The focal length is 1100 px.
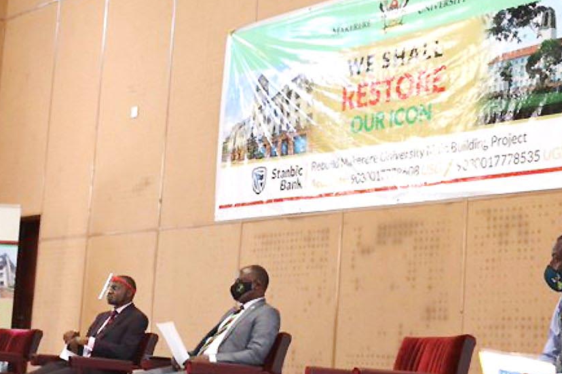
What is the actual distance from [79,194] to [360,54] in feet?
12.7

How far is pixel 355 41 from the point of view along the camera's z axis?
24.0 feet

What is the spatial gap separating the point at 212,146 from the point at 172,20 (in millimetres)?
1372

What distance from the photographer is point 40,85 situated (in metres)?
11.2

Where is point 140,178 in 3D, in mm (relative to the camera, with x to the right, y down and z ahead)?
(-1176, -74, 9295)

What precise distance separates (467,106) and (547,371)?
2.86 metres

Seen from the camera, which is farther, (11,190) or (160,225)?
(11,190)

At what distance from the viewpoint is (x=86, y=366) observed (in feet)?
21.3

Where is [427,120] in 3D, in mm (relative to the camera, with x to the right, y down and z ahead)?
(886, -403, 6632)

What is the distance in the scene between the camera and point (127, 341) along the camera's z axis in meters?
6.78

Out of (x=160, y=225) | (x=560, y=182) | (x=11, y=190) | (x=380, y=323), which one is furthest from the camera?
(x=11, y=190)

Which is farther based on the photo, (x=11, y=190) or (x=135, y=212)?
(x=11, y=190)

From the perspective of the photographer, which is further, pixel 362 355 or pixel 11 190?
pixel 11 190

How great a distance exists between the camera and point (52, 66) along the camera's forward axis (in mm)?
11034

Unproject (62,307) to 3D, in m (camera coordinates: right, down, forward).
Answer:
(-2.01, 1.11, 10.20)

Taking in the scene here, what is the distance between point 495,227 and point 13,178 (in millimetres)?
6577

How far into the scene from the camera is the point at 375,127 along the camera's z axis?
7.01 metres

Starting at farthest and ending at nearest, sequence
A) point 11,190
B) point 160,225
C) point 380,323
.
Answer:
point 11,190, point 160,225, point 380,323

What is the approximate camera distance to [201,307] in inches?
328

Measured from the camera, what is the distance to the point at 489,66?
626cm

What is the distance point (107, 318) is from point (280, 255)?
1.26 meters

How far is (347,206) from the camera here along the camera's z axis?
7.13m

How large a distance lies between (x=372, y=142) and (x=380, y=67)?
49cm
